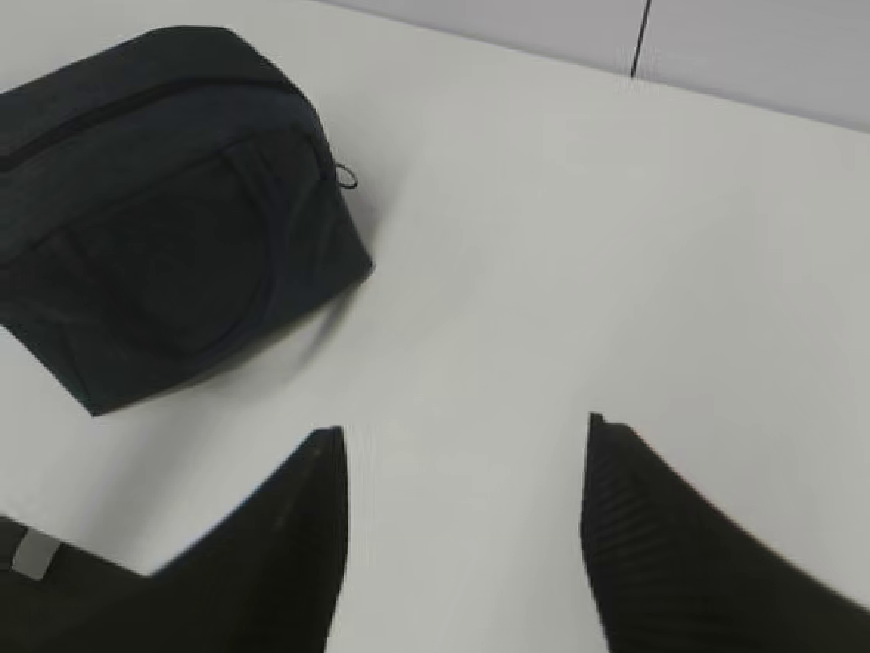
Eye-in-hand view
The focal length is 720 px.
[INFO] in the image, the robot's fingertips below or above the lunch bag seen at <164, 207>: below
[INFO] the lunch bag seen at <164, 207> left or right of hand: left
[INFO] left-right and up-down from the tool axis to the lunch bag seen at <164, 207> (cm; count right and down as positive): [-16.5, 3.5]
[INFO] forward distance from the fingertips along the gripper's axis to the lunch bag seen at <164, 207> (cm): 30.5
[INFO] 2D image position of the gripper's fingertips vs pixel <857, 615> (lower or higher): higher
